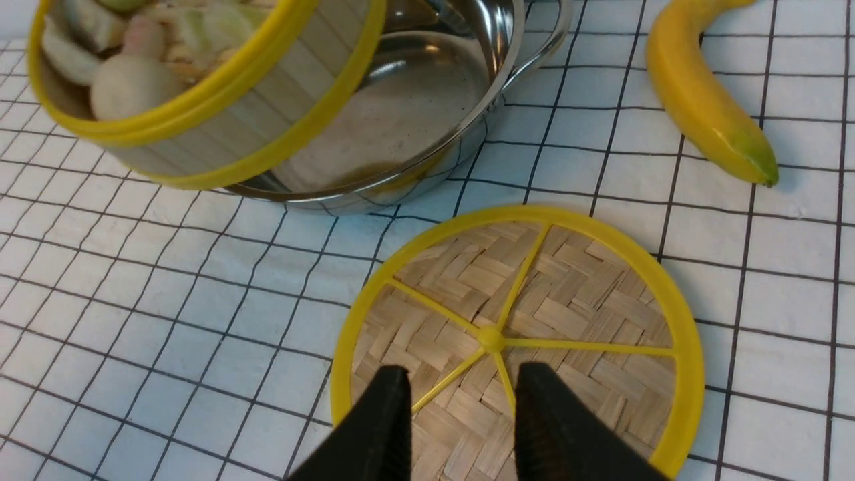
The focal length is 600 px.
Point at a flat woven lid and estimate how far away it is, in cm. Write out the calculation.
Position in the image: (575, 300)
Endpoints: (337, 343), (700, 343)
Span in pixels = 700 − 337 = 363 px
Real span ≈ 21.9 cm
Depth = focal length × real span ÷ span in pixels = 600 × 21.9 ÷ 363 = 36.2 cm
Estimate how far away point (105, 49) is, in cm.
37.6
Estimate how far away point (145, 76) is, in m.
0.344
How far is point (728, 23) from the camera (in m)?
0.453
